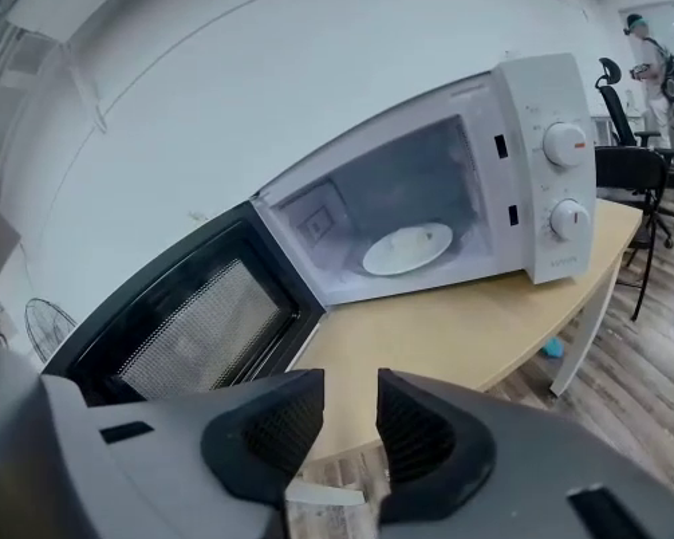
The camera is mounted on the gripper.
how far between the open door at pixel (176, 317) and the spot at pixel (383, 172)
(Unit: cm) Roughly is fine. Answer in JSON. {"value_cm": 49}
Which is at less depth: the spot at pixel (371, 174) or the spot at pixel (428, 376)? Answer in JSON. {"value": "spot at pixel (428, 376)"}
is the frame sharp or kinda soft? It's a bit soft, with fine details slightly blurred.
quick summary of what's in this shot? A gripper faces an open white microwave with a white plate inside, set on a light wood table in a white-walled room with chairs and a person in the background.
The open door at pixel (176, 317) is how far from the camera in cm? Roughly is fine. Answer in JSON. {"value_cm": 20}
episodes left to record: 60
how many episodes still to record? 60 episodes
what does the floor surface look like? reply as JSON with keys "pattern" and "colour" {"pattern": "wood planks", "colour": "greyish brown"}
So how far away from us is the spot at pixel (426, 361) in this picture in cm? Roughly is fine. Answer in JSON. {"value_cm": 20}
